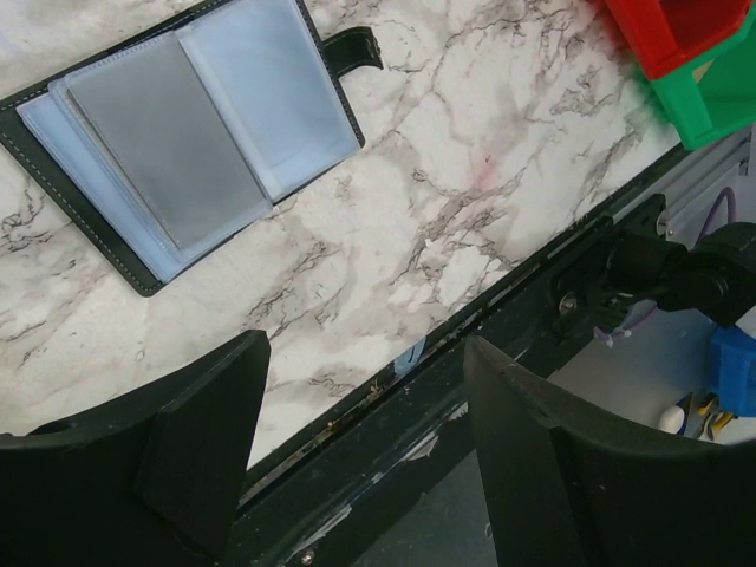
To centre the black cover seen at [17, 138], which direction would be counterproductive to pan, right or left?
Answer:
right
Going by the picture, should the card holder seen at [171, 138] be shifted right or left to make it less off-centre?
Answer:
right
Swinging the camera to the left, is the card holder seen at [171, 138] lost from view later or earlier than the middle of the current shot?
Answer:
later
